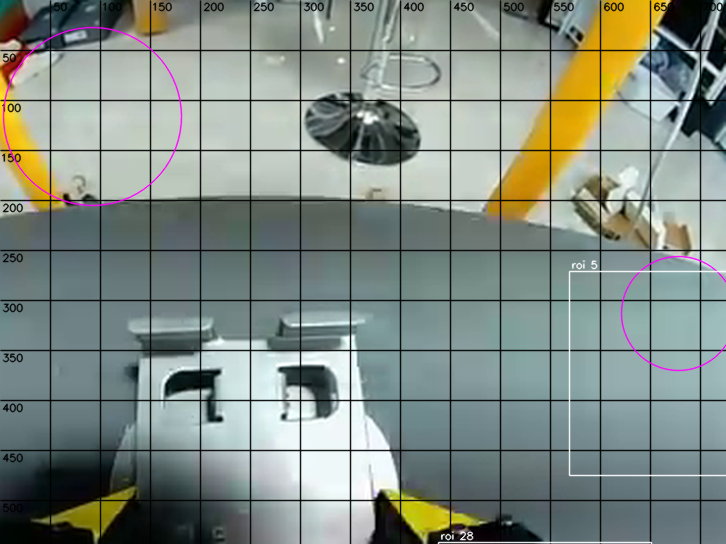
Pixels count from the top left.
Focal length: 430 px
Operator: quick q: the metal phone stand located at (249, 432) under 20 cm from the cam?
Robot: Yes
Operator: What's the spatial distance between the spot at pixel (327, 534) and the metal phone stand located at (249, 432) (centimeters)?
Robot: About 3.2 cm
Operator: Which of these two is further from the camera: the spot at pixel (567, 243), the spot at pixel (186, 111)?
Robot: The spot at pixel (186, 111)
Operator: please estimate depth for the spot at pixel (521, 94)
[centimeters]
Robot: About 181.7 cm
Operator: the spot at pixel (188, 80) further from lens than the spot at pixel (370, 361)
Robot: Yes
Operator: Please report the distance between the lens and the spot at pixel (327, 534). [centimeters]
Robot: About 8.8 cm
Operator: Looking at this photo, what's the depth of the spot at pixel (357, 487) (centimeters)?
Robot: About 9.6 cm
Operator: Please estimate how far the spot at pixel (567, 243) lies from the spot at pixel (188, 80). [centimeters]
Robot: About 152.5 cm
